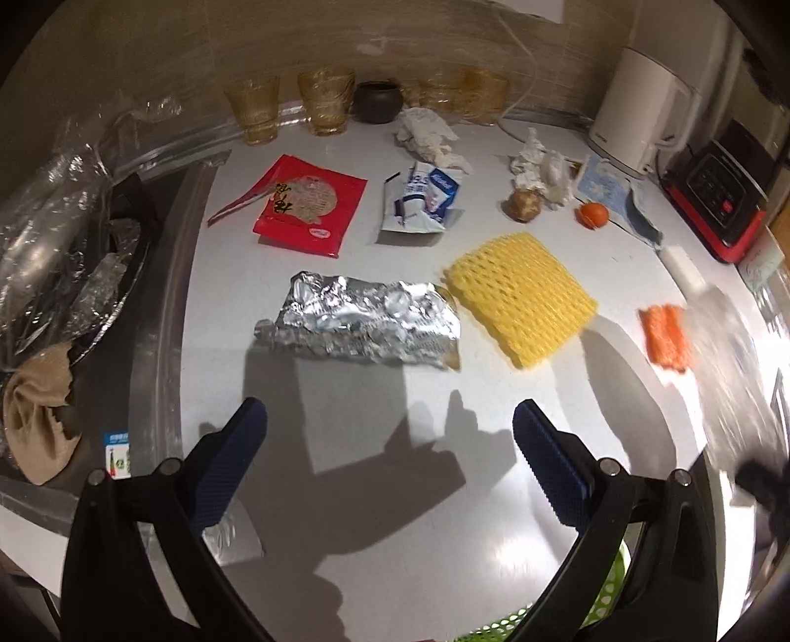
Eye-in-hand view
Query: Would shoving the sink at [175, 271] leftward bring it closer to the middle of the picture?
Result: no
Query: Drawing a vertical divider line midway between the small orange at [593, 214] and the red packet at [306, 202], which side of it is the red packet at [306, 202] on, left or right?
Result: left
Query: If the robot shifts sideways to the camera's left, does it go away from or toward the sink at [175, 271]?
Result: toward
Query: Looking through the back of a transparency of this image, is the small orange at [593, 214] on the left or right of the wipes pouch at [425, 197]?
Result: left
